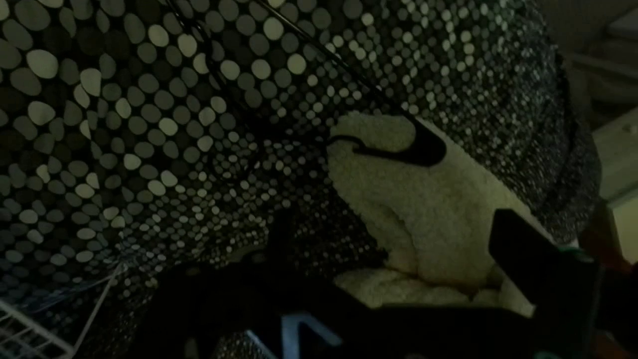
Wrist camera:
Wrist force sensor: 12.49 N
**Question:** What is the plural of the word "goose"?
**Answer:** The plural of "goose" is "geese".

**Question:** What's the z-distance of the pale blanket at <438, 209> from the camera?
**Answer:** about 0.462 m

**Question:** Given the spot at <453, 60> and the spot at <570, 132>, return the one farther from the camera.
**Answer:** the spot at <570, 132>

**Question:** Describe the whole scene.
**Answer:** This is a dim close view of a dark surface covered in pale, pebble-like spots. A fluffy cream cloth lies on it, with a thin black object that has a hooked end resting across both. The dark parts of a gripper fill the bottom of the view, and white bars show in the lower left corner.

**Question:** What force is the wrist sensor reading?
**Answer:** The wrist force sensor reads 12.49 N.

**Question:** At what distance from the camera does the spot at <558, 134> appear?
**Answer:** about 0.585 m

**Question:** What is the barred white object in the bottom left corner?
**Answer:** Part of a wire rack or grid

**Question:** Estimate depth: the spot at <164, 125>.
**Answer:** about 0.446 m

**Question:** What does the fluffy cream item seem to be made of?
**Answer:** It seems to be made of a soft, fuzzy fabric such as fleece or terry cloth.

